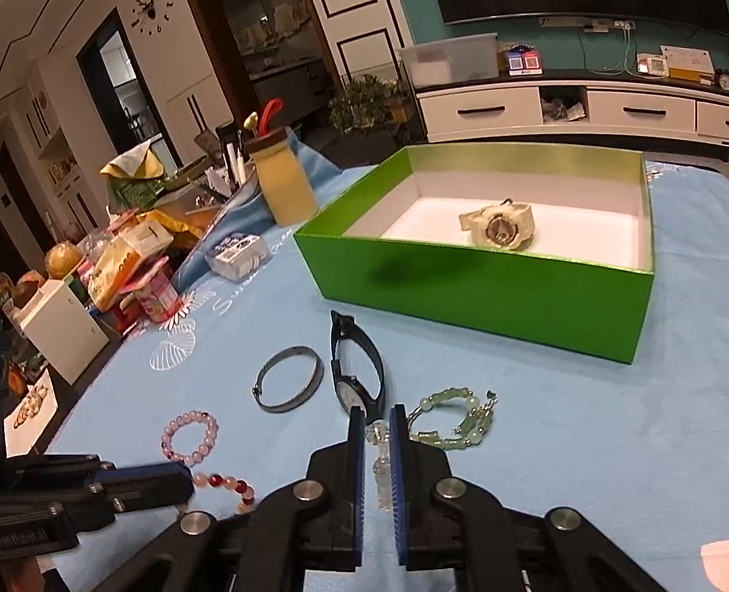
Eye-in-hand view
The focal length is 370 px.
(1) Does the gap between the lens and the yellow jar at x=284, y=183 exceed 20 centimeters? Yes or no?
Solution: Yes.
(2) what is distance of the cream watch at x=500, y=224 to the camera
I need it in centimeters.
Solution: 31.0 centimeters.
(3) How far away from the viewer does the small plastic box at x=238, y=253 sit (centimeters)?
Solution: 43.6 centimeters.
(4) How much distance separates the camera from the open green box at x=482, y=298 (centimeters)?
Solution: 23.8 centimeters.
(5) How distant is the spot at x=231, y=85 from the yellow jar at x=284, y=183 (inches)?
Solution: 96.4 inches.
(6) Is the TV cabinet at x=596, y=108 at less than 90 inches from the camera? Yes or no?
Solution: Yes.
